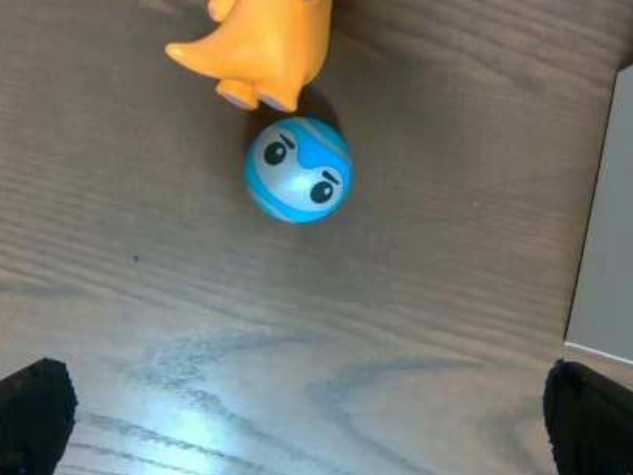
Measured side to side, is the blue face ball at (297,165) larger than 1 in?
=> Yes.
